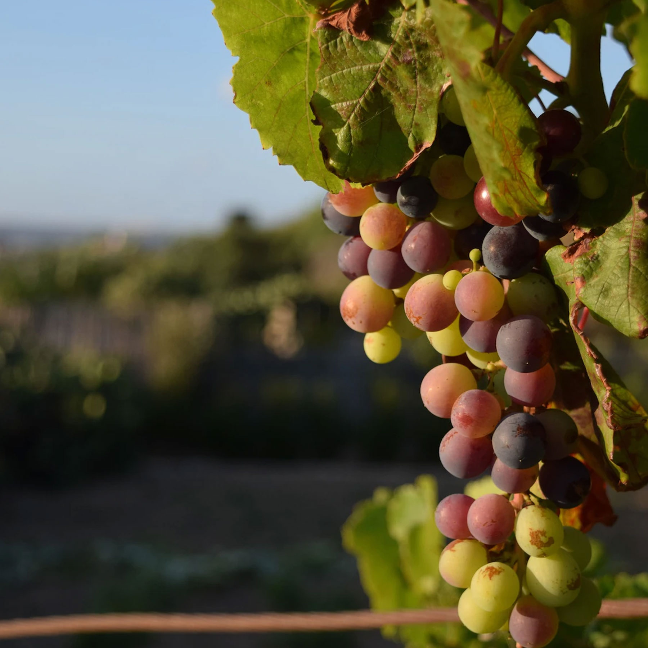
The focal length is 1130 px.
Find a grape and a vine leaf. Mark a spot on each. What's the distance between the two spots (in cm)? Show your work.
Grape: at (553, 579), depth: about 31.6 cm
Vine leaf: at (378, 97), depth: about 29.2 cm
Difference in the image plane: about 13.9 cm
Depth difference = 31.6 - 29.2 = 2.4 cm
Straight-line distance = sqrt(difference in the image plane^2 + depth difference^2) = sqrt(13.9^2 + 2.4^2) = 14.1 cm
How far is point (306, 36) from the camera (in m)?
0.308
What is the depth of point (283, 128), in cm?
31.2
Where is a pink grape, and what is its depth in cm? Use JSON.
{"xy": [366, 305], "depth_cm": 34.7}
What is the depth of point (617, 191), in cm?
28.8
